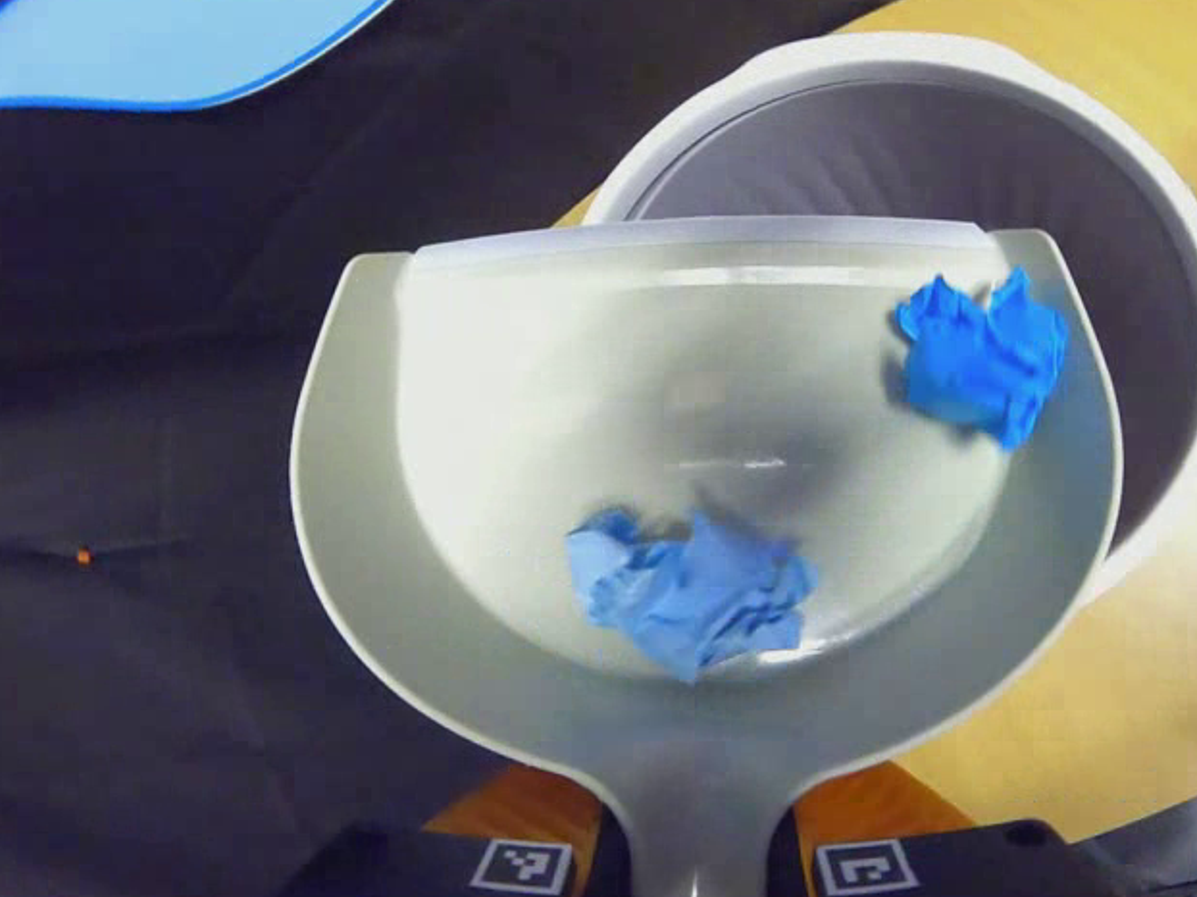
### To get the paler wad at pixel (687, 589) sliding toward the darker wad at pixel (984, 358), which side of it do I hit, right or left, camera view?
left

### If you extend the line from the dustpan through the darker wad at pixel (984, 358) beyond the darker wad at pixel (984, 358), does it keep heading left or right horizontally?
right

### Which of the darker wad at pixel (984, 358) or the paler wad at pixel (687, 589) would a wiper moving upward from the image's bottom border reach sooner?
the paler wad

